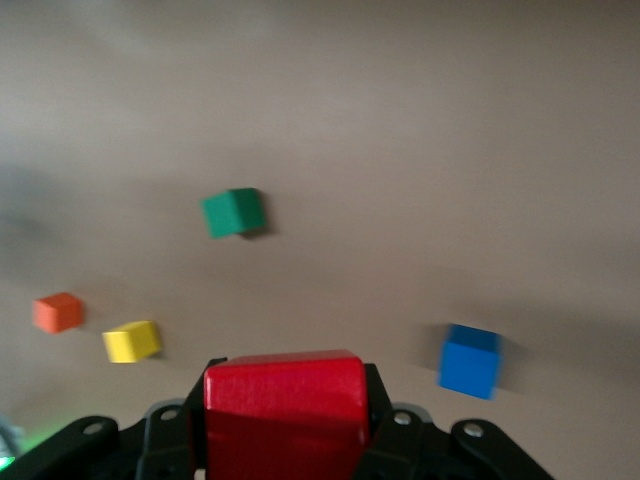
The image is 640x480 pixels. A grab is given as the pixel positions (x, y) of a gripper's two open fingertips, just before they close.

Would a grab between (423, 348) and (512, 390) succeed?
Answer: Yes

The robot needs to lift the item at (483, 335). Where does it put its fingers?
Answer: [[433, 348], [508, 366]]

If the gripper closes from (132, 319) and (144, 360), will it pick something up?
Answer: Yes

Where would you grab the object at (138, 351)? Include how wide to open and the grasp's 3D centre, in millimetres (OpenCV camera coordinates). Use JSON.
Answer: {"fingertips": [[129, 312], [138, 365]], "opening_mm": 88, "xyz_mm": [-294, 152, 600]}

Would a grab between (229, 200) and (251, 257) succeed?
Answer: No

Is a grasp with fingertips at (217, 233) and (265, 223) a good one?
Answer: Yes

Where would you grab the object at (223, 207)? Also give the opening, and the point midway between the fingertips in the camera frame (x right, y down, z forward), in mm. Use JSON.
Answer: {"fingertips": [[231, 177], [245, 245]], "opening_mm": 85, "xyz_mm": [-103, -36, 474]}

